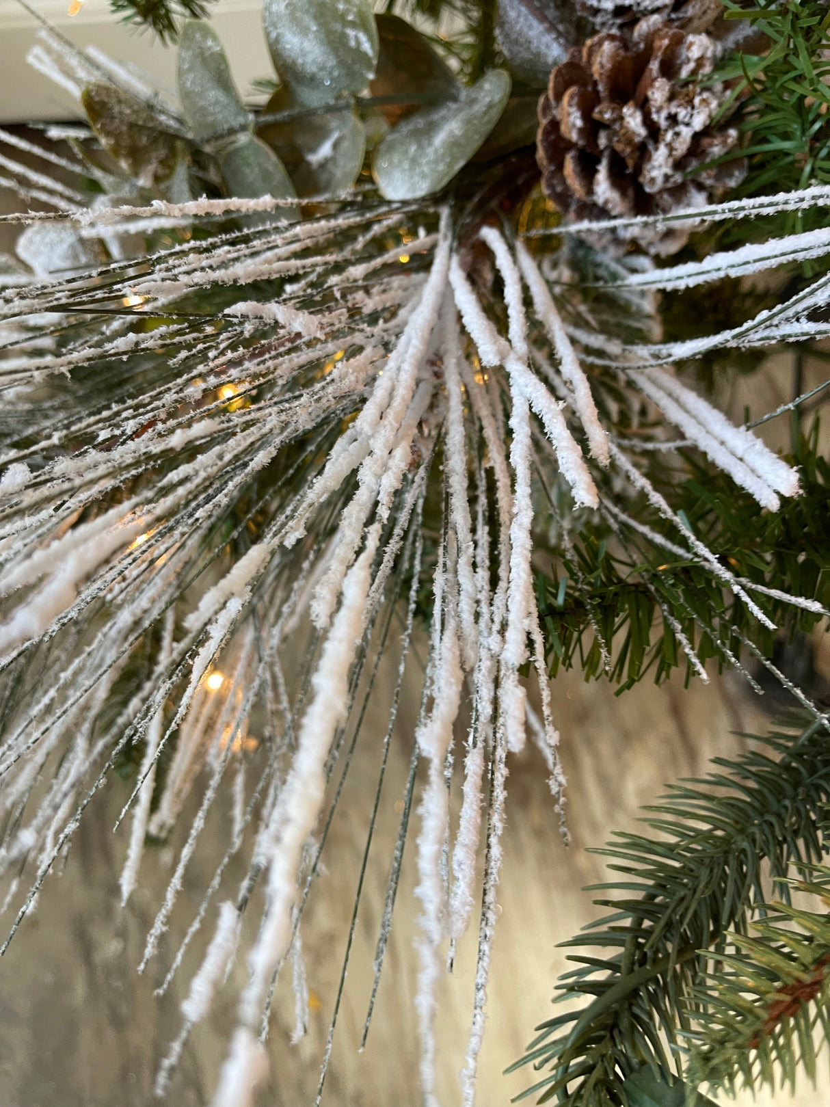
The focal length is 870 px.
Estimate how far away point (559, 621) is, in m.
0.248
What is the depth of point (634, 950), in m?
0.233
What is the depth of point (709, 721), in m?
0.339
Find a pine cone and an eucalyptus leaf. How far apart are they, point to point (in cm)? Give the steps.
Pine cone: pixel (634, 128), depth ≈ 22.8 cm
Eucalyptus leaf: pixel (439, 139), depth ≈ 24.2 cm
Gap across the image ≈ 5.1 cm
Depth gap = 24.2 − 22.8 = 1.4 cm
Total distance = √(gap across the image² + depth gap²) = √(5.1² + 1.4²) = 5.3 cm
